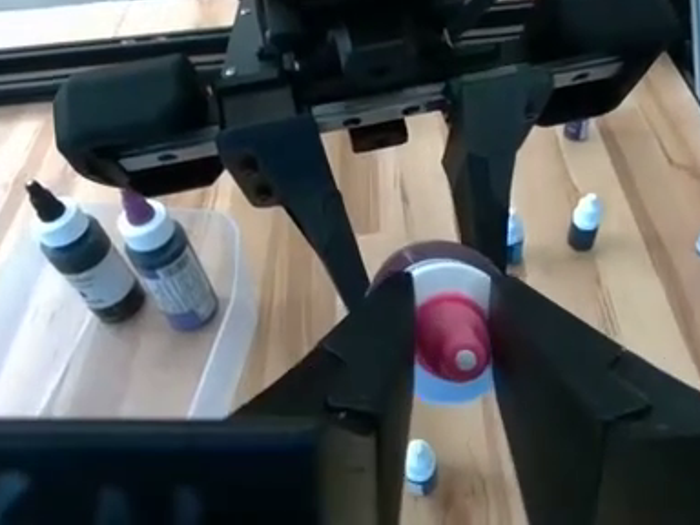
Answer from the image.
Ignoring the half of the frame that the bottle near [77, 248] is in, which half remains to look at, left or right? right
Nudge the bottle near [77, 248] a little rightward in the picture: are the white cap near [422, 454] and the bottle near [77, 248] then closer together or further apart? closer together
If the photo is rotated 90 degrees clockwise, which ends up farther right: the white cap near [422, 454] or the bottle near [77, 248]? the bottle
